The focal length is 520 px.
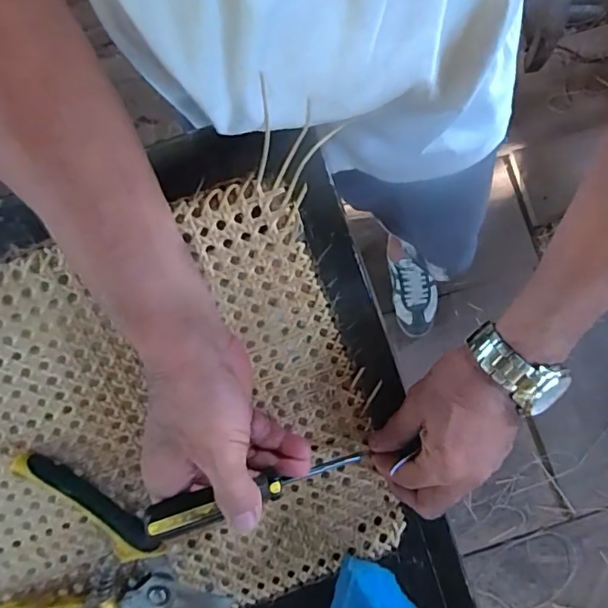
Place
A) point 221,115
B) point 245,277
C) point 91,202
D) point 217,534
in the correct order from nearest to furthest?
point 91,202 < point 221,115 < point 245,277 < point 217,534

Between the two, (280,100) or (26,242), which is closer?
(280,100)

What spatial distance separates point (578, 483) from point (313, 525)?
2.864ft

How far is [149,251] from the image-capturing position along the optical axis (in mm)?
328

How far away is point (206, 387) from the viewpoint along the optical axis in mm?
327

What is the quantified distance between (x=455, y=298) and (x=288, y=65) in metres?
1.01

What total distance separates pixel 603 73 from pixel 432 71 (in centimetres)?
124.8

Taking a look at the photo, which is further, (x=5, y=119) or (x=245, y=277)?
(x=245, y=277)

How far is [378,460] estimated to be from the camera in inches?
15.81

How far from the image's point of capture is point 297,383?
0.41m

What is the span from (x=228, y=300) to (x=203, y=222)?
0.06 meters

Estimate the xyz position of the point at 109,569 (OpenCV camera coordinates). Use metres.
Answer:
(-0.139, 0.197, 0.427)

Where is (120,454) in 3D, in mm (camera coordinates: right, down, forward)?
(-130, 110, 418)

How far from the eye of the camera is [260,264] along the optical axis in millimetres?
375

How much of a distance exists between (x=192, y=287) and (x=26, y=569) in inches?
10.38

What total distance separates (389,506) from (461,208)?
0.38m

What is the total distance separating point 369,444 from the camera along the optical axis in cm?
41.2

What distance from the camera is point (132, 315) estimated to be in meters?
0.32

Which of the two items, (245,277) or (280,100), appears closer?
(280,100)

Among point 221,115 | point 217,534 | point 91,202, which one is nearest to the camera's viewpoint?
point 91,202

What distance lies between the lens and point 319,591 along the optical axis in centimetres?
42.1

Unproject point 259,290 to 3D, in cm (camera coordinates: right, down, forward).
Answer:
(-2.8, -1.0, 38.2)

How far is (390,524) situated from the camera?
0.42 m
